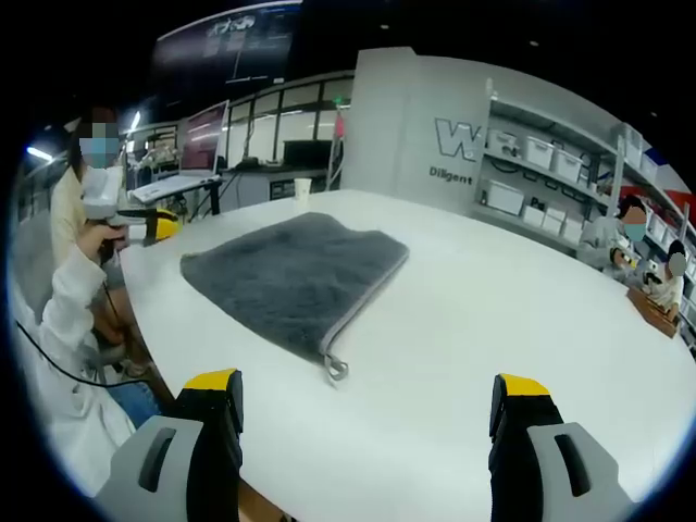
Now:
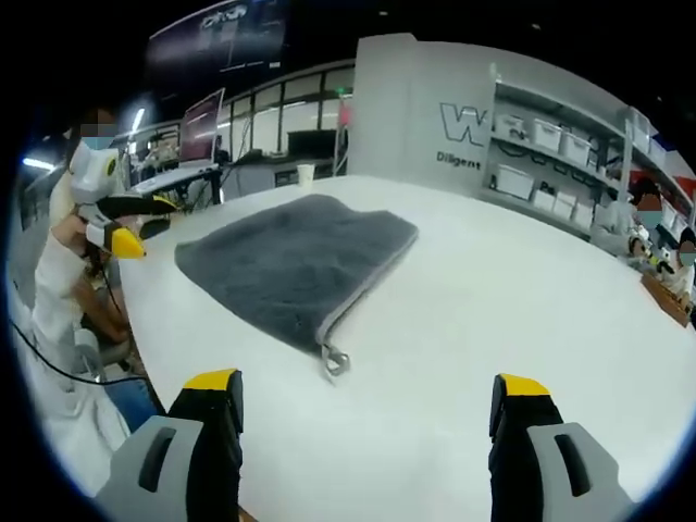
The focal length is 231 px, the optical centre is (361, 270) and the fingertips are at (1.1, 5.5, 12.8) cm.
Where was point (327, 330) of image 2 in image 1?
[329, 342]
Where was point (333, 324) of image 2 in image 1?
[334, 337]
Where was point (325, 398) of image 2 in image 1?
[328, 403]
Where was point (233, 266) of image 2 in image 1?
[237, 280]
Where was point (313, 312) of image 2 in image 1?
[316, 326]
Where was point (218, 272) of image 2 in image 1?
[222, 284]
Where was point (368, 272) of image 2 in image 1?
[363, 290]
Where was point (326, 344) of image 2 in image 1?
[328, 354]
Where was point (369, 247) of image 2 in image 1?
[363, 266]
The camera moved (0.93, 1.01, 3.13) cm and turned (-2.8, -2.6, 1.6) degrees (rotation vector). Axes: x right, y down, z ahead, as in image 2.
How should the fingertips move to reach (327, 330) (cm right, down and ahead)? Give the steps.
In image 1: (329, 342)
Lens distortion: too large to triangulate
Depth by eye ~ 20.0 cm
Right of the camera = (x - centre x) * depth / focal length = (327 - 361) * 20.0 / 231 = -2.9 cm
Down from the camera = (y - centre y) * depth / focal length = (330 - 270) * 20.0 / 231 = 5.2 cm
From the fingertips = (right, down, depth) - fingertips = (-2.9, 5.2, 20.0) - (1.1, 5.5, 12.8) = (-4.0, -0.3, 7.2) cm
Between the fingers? no
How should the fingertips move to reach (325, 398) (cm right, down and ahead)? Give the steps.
In image 1: (328, 403)
Lens distortion: large, but it has little effect on this depth
Without the rotation = (328, 403) rotated by (2.8, 2.6, -1.6) degrees = (343, 388)
Parallax in x = 343 - 325 = 18 px
Pixels from centre = 343 - 361 = -18 px
Depth = (focal length * move right - pixels from centre * move ahead) / parallax = (231 * 0.93 - (-18) * 3.13) / 18 = (214.83 - (-56.34)) / 18 = 271.17 / 18 = 15.1 cm
Right of the camera ~ -2.6 cm
Down from the camera ~ 9.5 cm
From the fingertips = (right, down, depth) - fingertips = (-2.6, 9.5, 15.1) - (1.1, 5.5, 12.8) = (-3.7, 4.0, 2.3) cm
Between the fingers? no
